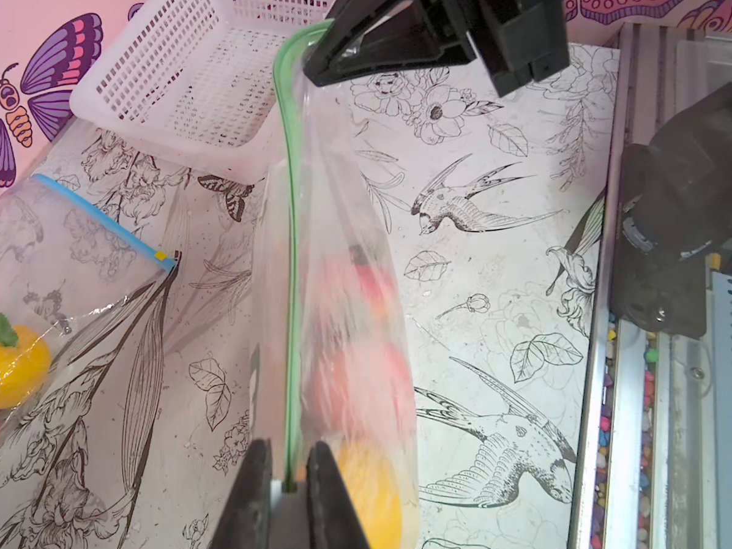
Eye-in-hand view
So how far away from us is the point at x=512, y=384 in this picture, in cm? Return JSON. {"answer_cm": 41.7}
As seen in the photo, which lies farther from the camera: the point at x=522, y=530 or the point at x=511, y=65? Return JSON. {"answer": "point at x=522, y=530"}
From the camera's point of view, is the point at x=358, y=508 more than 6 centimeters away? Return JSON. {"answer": true}
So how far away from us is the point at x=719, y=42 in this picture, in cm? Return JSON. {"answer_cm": 59.0}
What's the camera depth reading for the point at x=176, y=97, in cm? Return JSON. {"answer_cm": 55.3}
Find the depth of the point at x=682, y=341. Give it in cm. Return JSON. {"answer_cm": 43.7}
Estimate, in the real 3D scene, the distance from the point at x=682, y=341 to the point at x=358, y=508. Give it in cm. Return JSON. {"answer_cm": 40.5}
